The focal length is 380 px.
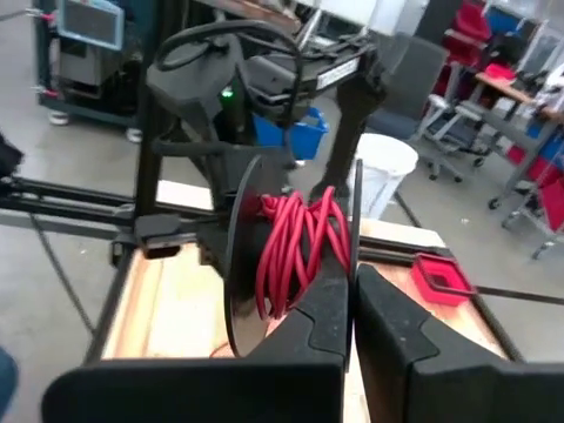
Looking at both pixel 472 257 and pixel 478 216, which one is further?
pixel 478 216

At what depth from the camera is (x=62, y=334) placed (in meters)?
1.337

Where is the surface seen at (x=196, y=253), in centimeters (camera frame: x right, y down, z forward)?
(-15.8, 7.8, 72.9)

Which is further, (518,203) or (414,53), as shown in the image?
(518,203)

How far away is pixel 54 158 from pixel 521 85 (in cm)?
381.8

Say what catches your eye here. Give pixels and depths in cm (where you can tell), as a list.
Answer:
- red tray (441, 279): 84.9 cm
- black disc (240, 259)

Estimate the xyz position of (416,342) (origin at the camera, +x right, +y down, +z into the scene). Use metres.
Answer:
(0.022, 0.021, 0.060)

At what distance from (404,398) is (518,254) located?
10.961 feet

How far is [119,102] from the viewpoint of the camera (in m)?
2.579

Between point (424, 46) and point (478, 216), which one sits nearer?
point (424, 46)

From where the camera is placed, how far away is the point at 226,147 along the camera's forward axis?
335 mm

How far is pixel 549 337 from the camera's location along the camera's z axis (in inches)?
81.22

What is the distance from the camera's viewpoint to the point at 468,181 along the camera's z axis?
383.7 centimetres

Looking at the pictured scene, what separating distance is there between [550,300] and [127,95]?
311.6cm

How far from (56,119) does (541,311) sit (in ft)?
10.712

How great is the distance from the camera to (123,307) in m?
0.593

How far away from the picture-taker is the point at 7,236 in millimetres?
1627

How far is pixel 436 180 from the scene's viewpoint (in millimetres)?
3623
